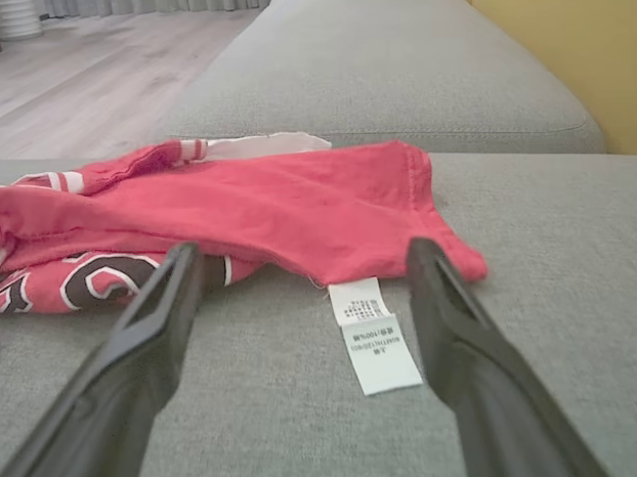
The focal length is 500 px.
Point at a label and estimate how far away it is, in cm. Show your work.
Pixel: (378, 334)
Opposite edges: (345, 347), (399, 325)
Apparent size = √((399 − 345)² + (347 − 325)²) = 58 px
Actual size ≈ 2.7 cm
Depth = focal length × actual size ÷ apparent size = 500 × 2.7 ÷ 58 = 23.3 cm
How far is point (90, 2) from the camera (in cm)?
374.0
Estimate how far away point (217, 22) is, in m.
3.19
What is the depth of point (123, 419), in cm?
7.0
